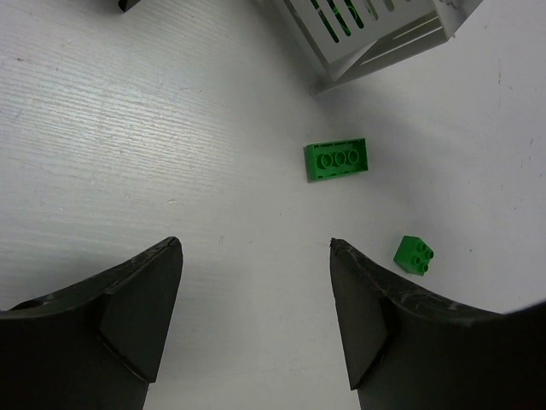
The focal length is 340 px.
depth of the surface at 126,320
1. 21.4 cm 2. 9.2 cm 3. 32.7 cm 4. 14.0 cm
2. 9.2 cm
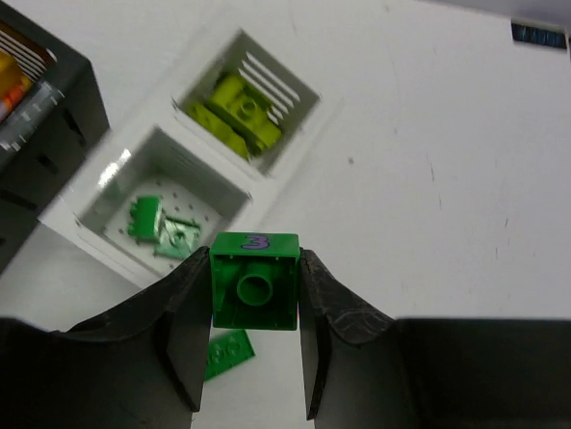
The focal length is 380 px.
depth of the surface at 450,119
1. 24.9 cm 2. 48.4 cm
2. 48.4 cm
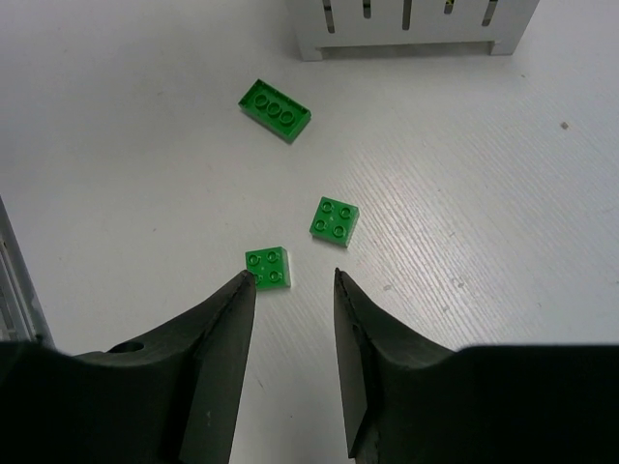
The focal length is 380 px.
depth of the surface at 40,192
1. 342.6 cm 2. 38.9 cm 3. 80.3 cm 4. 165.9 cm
2. 38.9 cm
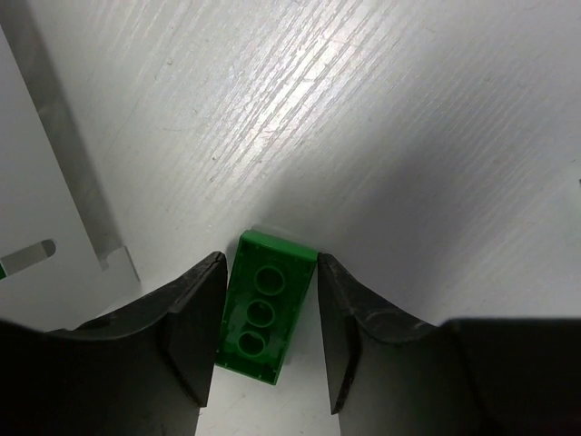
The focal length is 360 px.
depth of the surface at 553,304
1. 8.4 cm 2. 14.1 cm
2. 14.1 cm
